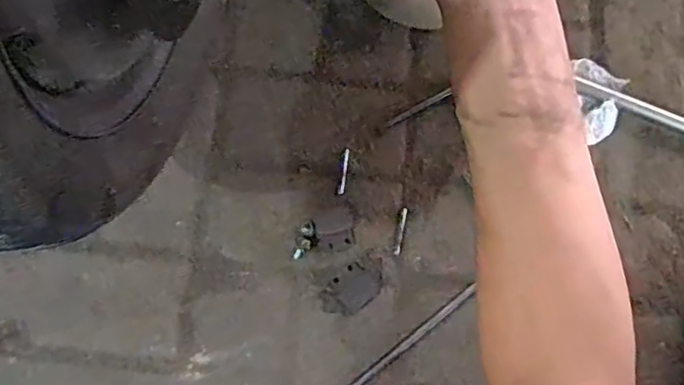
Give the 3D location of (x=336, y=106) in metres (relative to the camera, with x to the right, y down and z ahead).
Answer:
(-0.006, -0.097, 0.674)

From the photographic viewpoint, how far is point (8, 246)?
332mm

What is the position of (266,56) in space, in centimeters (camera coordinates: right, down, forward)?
(-8.6, -15.4, 67.4)

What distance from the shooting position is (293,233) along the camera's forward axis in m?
0.628

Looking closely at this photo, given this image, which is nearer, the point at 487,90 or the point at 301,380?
the point at 487,90

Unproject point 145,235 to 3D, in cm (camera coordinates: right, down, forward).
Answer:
(-20.4, 4.5, 61.7)

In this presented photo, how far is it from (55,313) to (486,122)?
1.643 feet

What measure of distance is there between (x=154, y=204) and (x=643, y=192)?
53.0cm

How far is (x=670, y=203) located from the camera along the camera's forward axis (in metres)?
0.650

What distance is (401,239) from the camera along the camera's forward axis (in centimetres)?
63.4

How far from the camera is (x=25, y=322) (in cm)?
60.1

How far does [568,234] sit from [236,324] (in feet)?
1.312

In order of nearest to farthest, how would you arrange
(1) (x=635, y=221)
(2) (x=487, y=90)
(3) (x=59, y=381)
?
(2) (x=487, y=90)
(3) (x=59, y=381)
(1) (x=635, y=221)

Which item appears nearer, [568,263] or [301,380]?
[568,263]

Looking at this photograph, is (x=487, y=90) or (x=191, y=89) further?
(x=191, y=89)

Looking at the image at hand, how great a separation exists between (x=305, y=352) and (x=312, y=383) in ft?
0.103

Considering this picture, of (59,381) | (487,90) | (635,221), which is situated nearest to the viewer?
(487,90)

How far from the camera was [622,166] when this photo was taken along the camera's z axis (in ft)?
2.141

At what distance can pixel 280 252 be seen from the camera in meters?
0.622

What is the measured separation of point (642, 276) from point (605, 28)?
11.65 inches

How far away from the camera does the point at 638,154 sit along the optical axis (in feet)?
2.158

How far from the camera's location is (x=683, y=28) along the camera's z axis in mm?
700

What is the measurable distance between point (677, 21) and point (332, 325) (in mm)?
539
